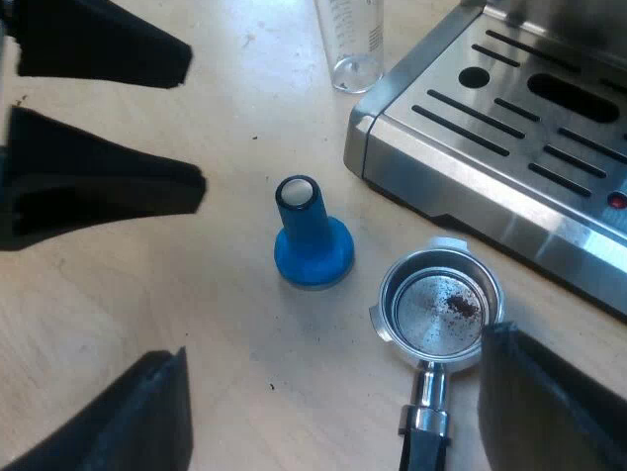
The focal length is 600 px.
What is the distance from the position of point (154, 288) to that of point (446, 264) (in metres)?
0.19

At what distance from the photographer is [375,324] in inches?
11.35

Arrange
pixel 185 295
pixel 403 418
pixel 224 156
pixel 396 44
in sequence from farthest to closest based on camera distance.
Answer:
pixel 396 44 → pixel 224 156 → pixel 185 295 → pixel 403 418

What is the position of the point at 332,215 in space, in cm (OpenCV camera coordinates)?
(1.3, -1.4, 40.4)

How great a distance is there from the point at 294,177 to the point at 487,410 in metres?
0.24

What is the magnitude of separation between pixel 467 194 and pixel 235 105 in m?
0.21

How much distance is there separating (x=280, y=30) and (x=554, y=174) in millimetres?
280

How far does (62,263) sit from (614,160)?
13.69 inches

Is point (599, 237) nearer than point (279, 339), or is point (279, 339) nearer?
point (599, 237)

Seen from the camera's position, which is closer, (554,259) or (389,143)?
(554,259)

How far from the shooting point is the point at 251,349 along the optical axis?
360 mm

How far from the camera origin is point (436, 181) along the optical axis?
352 mm

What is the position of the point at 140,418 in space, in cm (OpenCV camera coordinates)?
(-2.6, 2.7, 9.1)

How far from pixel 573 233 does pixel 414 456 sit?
0.14 m

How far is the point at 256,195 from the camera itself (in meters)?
0.42

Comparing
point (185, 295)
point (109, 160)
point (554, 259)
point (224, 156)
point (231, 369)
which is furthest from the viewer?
point (224, 156)

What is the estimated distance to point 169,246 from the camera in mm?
408

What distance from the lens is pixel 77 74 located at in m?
0.27

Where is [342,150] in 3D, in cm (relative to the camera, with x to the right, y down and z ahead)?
(2.1, -6.1, 43.3)

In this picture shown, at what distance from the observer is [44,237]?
22.6 centimetres

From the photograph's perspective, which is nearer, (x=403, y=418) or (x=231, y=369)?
(x=403, y=418)

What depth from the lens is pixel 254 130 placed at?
456mm

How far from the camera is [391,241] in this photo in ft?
1.27
